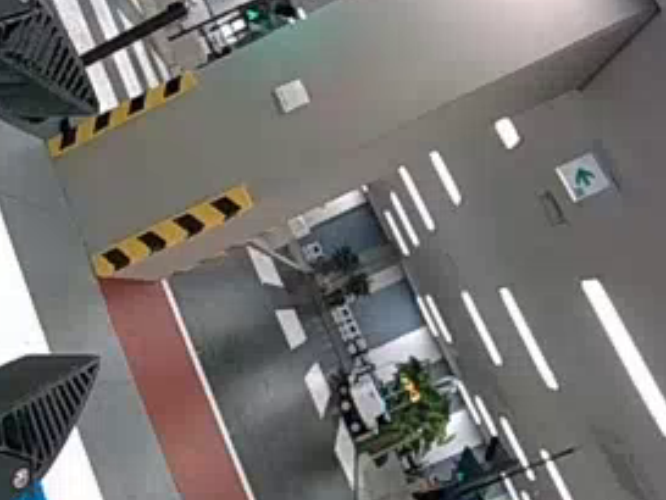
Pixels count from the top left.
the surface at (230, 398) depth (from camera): 11.7 feet
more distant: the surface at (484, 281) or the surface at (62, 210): the surface at (484, 281)
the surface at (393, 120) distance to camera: 7.6 feet
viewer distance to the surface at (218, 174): 7.7 feet
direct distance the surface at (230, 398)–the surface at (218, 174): 6.0 feet
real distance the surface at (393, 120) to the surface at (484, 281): 17.7 feet
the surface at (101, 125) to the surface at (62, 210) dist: 1.5 feet
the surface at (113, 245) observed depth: 7.7 feet
